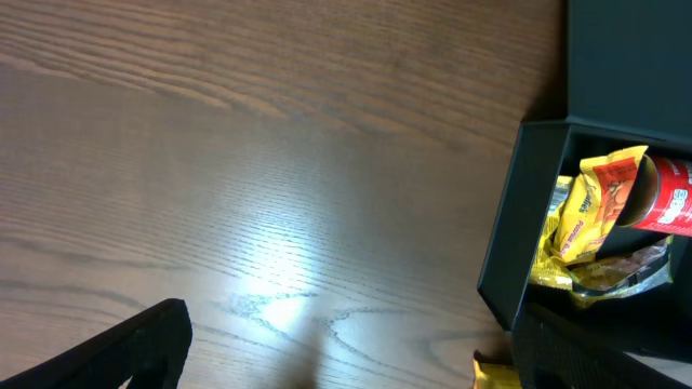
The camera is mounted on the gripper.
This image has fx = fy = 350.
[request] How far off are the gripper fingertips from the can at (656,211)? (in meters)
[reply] 0.317 meters
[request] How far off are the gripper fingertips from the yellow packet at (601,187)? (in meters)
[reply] 0.295 meters
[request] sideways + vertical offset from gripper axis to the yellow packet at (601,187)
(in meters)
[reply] 0.215 meters right, then 0.051 meters down
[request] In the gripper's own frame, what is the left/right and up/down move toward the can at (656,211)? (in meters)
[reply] 0.253 meters right, then 0.065 meters down
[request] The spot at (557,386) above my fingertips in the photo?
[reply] no
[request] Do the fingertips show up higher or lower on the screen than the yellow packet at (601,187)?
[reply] lower
